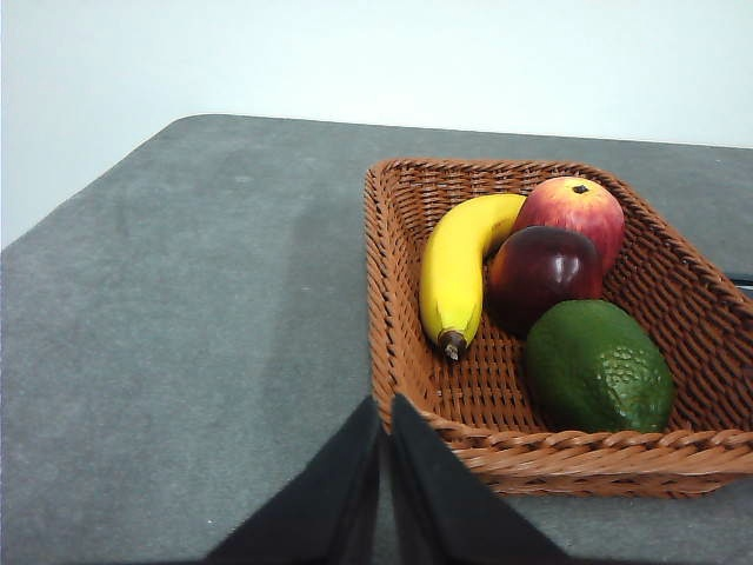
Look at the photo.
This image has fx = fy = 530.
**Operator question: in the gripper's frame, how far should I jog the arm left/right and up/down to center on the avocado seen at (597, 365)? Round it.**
4 inches to the right / 2 inches down

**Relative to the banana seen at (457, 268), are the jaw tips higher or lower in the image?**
Lower

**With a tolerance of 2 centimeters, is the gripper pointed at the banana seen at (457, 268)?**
No

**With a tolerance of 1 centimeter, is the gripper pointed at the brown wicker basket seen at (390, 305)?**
No

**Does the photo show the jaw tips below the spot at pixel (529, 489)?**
No

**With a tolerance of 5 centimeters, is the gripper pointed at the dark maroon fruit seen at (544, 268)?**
No

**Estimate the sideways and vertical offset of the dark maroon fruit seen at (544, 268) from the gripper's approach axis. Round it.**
3 inches to the right, 1 inch down

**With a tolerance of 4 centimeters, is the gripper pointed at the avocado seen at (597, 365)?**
No

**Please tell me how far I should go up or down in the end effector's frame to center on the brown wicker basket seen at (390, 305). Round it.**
1 inch down

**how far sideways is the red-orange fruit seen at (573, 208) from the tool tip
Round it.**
5 inches to the right

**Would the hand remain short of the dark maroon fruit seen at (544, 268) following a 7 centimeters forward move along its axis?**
Yes

